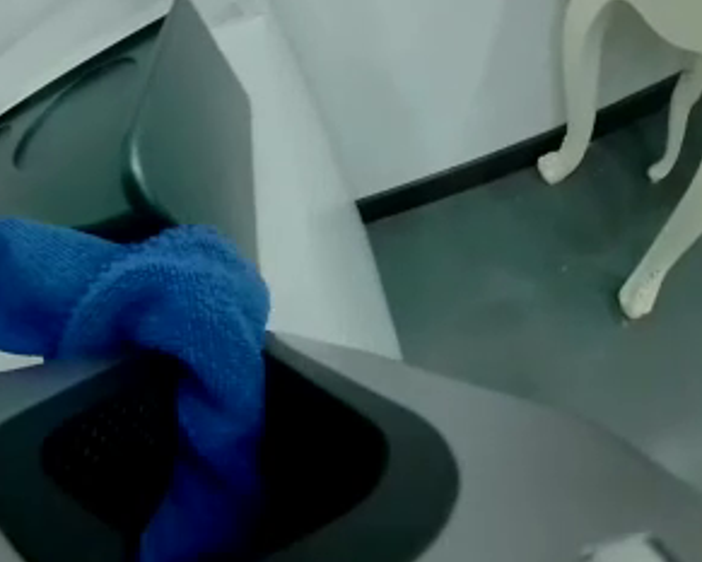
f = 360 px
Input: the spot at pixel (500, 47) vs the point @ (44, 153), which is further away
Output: The spot at pixel (500, 47)
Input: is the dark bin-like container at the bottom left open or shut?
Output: open at the top
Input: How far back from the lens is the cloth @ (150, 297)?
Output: 8.1 centimeters
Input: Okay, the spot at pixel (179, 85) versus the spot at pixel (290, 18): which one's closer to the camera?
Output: The spot at pixel (179, 85)
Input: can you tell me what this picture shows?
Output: a blue towel hangs down into a dark opening in a grey surface, with the curved cream legs of some furniture standing on a grey floor at the upper right.
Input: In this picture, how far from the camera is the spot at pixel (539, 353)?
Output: 85.7 centimeters
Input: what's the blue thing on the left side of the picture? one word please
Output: towel
